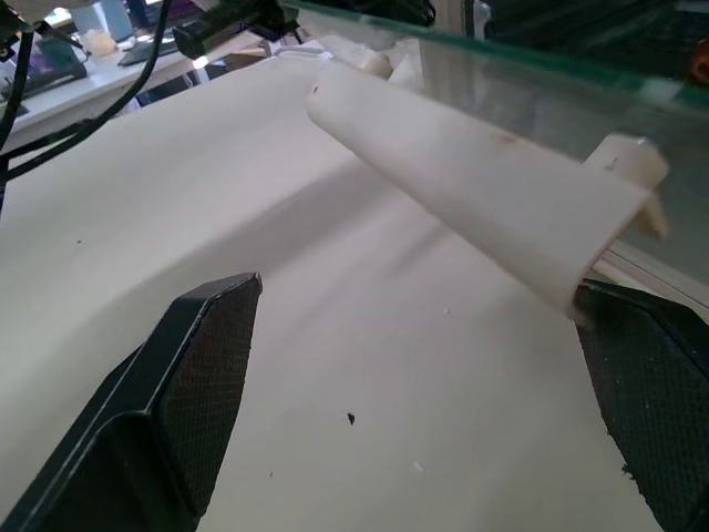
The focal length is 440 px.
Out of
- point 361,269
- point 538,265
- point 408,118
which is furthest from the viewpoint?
point 361,269

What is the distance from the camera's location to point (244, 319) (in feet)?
0.300

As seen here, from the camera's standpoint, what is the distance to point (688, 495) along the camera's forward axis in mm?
63

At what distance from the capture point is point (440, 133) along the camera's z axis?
0.379 feet

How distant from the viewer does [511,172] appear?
9.7 cm

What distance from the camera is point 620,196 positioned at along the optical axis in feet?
0.264

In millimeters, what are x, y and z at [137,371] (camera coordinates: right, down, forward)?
(-31, 15, 63)

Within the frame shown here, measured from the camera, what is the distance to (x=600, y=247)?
0.078m

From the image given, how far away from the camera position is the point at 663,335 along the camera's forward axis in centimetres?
6.8

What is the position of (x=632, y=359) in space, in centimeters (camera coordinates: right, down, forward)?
(4.9, 1.6, 7.5)

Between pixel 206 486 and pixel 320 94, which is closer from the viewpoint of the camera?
pixel 206 486

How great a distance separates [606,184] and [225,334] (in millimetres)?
78

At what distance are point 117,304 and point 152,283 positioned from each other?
2.7 cm

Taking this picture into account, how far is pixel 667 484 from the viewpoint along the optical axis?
0.067 m

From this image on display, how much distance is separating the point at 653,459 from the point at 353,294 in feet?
0.644

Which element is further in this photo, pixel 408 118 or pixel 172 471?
pixel 408 118

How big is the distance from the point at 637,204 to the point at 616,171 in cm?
2.1

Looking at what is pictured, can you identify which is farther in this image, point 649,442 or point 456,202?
point 456,202

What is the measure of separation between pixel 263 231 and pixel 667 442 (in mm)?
296

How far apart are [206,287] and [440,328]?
0.512 feet

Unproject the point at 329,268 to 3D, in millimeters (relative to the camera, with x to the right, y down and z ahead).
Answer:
(-13, 2, 282)

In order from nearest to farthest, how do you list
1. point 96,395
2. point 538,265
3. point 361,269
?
point 96,395
point 538,265
point 361,269

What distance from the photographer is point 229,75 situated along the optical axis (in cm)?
74.1
